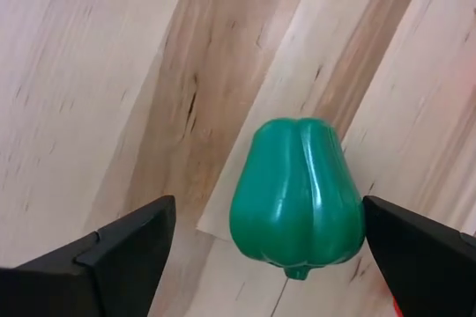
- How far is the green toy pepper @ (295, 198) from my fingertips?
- Close to 1.9 centimeters.
